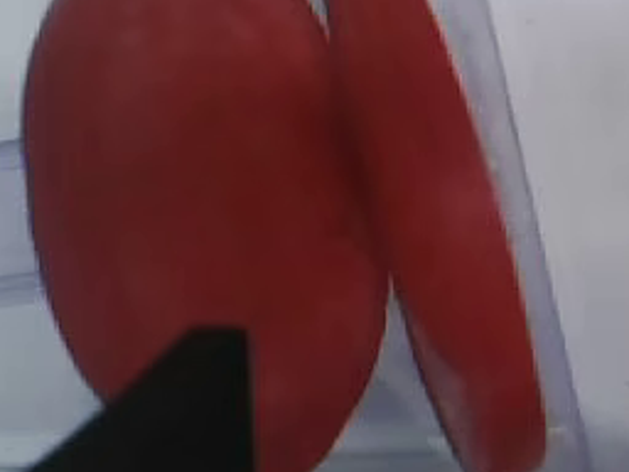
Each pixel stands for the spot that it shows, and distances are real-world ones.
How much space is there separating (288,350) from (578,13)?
75mm

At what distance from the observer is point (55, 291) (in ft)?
0.517

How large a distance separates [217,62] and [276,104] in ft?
0.047

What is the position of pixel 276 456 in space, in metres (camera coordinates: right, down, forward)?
(-0.005, 0.032, 0.184)

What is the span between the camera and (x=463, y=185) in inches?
5.79

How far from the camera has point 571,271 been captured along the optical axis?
0.701ft

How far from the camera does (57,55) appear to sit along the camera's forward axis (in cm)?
16.1

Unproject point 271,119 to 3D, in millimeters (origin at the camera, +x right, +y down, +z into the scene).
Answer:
(-7, -19, 193)

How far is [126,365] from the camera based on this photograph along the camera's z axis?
0.161 metres

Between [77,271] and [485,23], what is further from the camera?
[485,23]

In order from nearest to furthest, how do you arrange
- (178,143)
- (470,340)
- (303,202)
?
1. (470,340)
2. (178,143)
3. (303,202)

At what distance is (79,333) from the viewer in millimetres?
158

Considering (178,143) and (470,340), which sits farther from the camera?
(178,143)

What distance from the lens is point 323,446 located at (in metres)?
0.194

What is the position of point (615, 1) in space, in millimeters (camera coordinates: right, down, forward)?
(51, -40, 197)

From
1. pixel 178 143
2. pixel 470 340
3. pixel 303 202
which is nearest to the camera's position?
pixel 470 340

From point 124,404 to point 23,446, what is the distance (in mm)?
194

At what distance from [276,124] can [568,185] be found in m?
0.054

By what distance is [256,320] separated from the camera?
0.599 feet

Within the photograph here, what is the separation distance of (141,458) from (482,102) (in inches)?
5.26

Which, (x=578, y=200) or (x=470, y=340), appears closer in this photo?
(x=470, y=340)

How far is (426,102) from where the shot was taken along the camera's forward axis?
14.7cm

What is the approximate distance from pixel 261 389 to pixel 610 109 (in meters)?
0.076
